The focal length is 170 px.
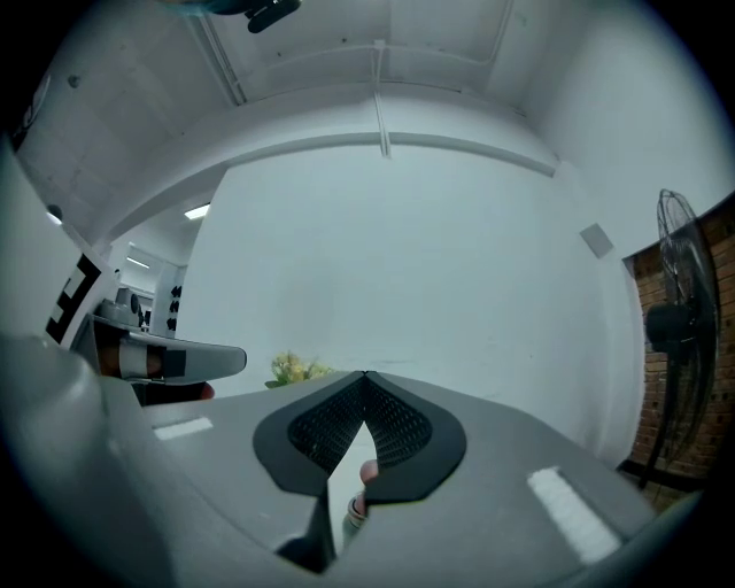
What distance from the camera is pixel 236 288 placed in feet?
1.948

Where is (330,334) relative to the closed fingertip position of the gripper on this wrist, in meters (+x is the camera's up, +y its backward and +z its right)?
(-0.092, -0.434, -0.117)

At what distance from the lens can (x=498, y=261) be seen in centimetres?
58.2

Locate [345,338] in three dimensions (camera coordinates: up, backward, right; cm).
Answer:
(-15.4, -53.6, -7.5)

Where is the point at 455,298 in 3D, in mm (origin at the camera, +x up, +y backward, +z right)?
(-28, -554, 295)

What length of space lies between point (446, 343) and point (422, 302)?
0.511ft

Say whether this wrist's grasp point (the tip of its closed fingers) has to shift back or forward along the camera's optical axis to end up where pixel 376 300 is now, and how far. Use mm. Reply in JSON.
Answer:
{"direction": "forward", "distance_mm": 457}

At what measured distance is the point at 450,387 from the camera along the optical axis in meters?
0.479

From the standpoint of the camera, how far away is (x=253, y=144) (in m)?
0.763

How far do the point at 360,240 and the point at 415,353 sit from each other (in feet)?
1.416

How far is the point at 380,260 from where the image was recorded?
0.598 m

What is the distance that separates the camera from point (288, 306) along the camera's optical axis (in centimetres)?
56.9

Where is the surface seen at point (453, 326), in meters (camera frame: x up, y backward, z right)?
(-0.122, -0.530, 0.277)

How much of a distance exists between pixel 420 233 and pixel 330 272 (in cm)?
36.4

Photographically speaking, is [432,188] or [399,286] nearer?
[399,286]

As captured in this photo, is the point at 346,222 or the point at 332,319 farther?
the point at 346,222

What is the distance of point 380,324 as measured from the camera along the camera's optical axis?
54.3 centimetres

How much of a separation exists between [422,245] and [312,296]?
0.430 m

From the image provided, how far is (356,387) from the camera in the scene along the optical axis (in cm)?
9.5

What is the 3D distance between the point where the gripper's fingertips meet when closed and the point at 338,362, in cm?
45.5

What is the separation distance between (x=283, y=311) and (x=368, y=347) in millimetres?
316

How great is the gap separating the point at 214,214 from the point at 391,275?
0.985 meters

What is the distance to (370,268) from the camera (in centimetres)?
59.2

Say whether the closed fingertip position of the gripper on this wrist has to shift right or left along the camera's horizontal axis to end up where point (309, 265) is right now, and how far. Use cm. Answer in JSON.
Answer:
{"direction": "left", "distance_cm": 20.6}

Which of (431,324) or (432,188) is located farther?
(432,188)
